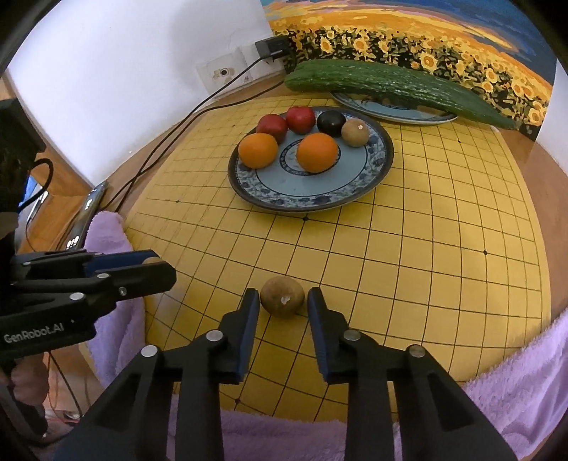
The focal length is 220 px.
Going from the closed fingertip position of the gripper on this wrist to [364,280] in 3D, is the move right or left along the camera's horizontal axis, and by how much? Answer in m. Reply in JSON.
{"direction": "right", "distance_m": 0.048}

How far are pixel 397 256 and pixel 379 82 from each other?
0.583 ft

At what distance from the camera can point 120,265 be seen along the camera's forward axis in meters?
0.119

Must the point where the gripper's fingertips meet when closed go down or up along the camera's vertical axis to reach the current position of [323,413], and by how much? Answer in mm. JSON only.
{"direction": "down", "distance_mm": 62}

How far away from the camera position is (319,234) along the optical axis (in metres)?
0.150

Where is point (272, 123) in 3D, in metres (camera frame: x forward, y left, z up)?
(0.185, 0.011, 0.108)

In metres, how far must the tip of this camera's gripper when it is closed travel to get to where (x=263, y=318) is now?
0.020

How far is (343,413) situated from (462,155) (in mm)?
241

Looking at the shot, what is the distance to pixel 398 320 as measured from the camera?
0.109m

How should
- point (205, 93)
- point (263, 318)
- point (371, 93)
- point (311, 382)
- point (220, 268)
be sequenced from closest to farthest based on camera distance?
point (311, 382), point (263, 318), point (220, 268), point (371, 93), point (205, 93)

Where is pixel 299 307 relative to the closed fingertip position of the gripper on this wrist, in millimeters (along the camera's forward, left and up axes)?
(-11, -7, -2)

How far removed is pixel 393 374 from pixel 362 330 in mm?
51

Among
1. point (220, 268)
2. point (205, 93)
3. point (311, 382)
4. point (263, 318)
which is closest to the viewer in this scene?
point (311, 382)

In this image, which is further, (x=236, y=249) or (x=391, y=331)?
(x=236, y=249)

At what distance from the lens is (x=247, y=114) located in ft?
0.906

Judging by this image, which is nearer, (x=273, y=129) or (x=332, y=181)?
(x=332, y=181)

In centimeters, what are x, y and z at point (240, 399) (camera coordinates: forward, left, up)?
(10.6, 2.7, -9.9)

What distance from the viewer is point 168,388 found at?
0.191ft

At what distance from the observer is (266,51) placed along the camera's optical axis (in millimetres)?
273

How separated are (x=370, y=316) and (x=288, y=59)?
17.58 inches

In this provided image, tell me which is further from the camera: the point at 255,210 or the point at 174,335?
the point at 255,210

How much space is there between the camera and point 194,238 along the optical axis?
7.02 inches

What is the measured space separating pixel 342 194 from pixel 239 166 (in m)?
0.100

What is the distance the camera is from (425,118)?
0.180m

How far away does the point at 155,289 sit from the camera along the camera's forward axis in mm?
111

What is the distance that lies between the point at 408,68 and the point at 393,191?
6.83 inches

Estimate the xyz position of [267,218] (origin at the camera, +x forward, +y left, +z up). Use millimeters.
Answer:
(169, 14, 15)
